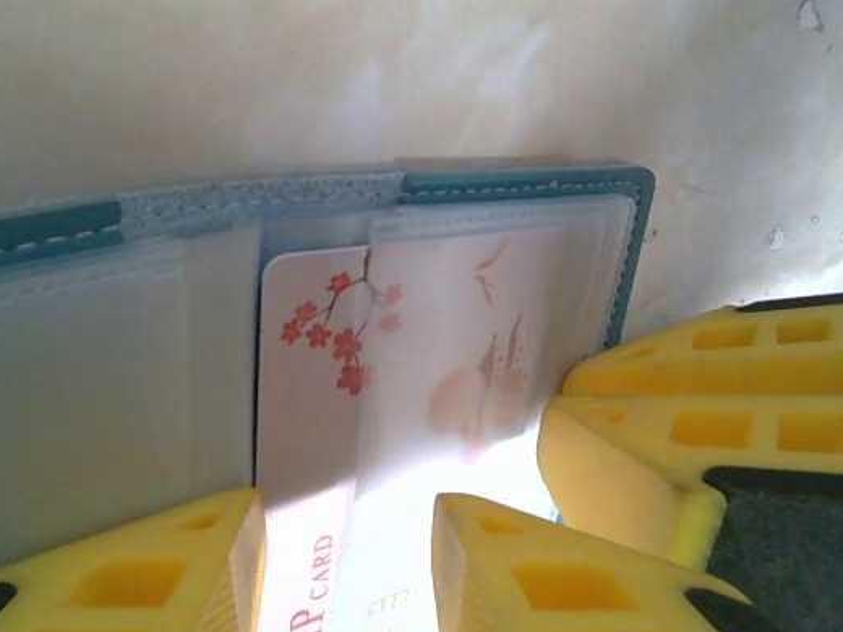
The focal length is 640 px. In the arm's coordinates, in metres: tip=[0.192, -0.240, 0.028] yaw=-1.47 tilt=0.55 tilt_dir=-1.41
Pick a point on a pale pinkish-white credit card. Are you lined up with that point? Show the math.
Pale pinkish-white credit card: at (396, 384)
Going straight down, the gripper lands at: (327, 495)
Gap right in the picture ≈ 0.013 m
Gap up in the picture ≈ 0.016 m
Picture right, in the arm's axes = (cos(yaw), sin(yaw)) = (cos(-1.47), sin(-1.47)) = (0.101, -0.995)
Picture up, in the arm's axes = (-sin(yaw), cos(yaw)) = (0.995, 0.101)
Move = gap right × picture right + gap up × picture up = 0.013 × (0.101, -0.995) + 0.016 × (0.995, 0.101) = (0.017, -0.011) m
New position = tip + move = (0.192, -0.240) + (0.017, -0.011) = (0.209, -0.251) m
Distance to move = √(0.017² + (-0.011)²) = 0.02025 m
Lined up (within 0.02 m)? 0.02025 ≥ 0.02, so no
